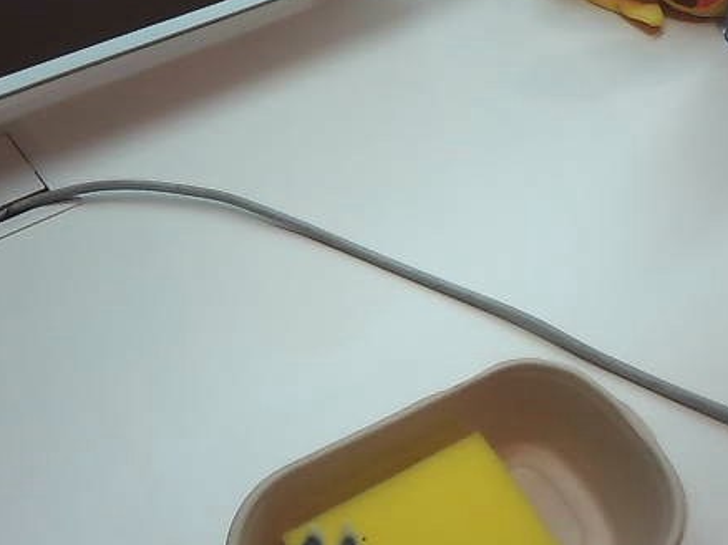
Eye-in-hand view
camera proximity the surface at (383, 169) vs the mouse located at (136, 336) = No mouse in this image
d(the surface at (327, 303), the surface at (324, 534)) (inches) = 6
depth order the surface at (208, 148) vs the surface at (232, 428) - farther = surface at (208, 148)
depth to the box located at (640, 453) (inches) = 13
